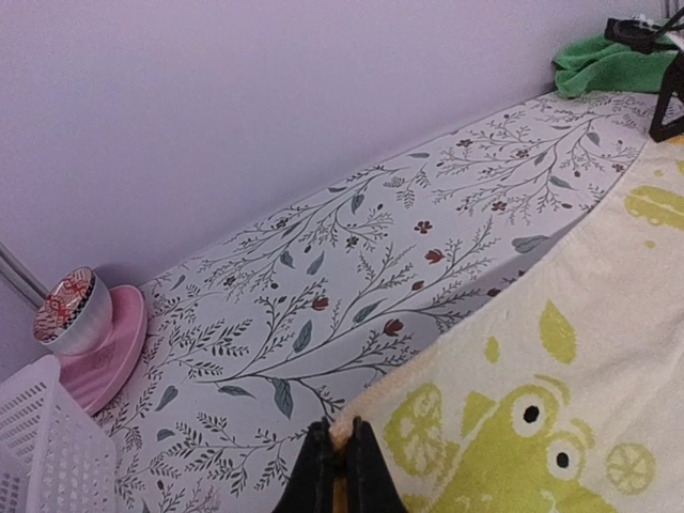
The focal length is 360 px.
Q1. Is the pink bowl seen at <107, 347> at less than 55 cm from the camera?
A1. yes

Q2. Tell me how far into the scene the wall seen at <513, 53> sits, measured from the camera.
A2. roughly 40.6 cm

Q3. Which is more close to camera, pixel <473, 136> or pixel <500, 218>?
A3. pixel <500, 218>

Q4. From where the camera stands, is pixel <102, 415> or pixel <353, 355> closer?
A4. pixel <353, 355>

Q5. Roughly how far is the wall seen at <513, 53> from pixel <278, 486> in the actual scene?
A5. roughly 54.6 cm

